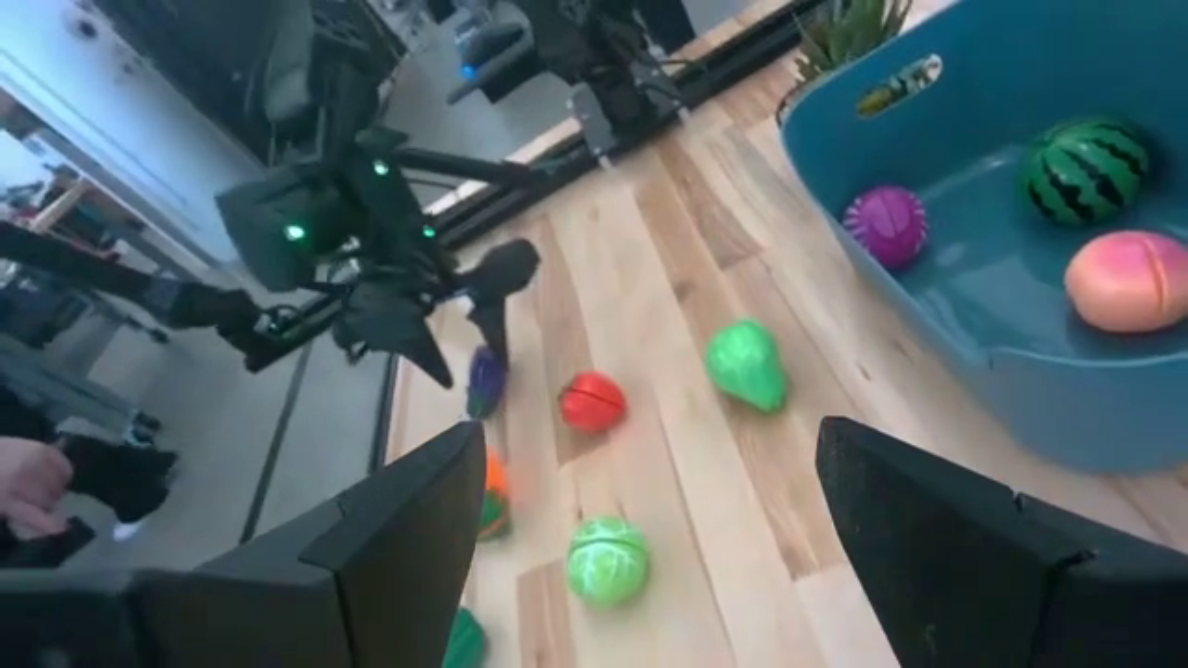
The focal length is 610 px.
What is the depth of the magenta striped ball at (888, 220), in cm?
39.6
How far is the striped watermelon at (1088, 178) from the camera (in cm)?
35.5
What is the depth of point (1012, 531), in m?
0.06
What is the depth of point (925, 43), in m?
0.39
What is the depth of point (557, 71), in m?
0.67
